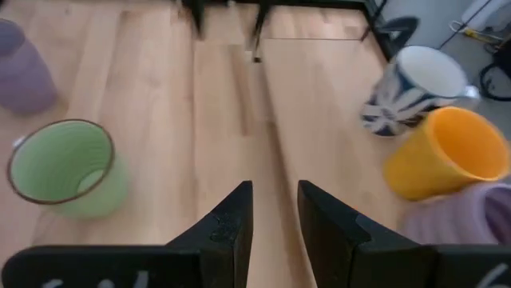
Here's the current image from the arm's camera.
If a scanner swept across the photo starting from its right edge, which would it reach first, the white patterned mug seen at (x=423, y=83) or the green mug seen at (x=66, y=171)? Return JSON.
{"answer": "the white patterned mug"}
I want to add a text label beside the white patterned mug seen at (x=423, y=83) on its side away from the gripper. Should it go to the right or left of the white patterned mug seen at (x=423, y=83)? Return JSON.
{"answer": "right"}
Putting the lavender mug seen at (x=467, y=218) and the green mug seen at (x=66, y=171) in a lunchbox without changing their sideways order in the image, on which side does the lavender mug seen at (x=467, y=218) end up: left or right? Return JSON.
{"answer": "right"}
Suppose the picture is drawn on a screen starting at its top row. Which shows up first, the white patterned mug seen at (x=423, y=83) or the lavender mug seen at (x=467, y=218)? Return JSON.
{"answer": "the white patterned mug"}
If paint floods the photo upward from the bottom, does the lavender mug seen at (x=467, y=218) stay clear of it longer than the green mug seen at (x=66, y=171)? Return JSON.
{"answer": "no"}
